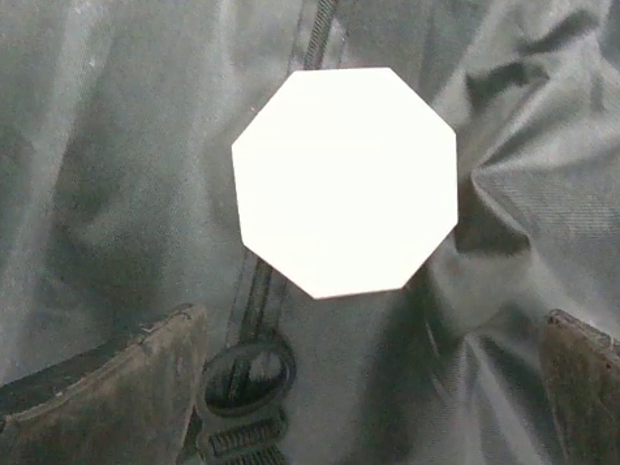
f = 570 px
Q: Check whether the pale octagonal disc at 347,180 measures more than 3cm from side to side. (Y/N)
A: Y
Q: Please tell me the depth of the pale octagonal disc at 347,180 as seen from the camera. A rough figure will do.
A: 6in
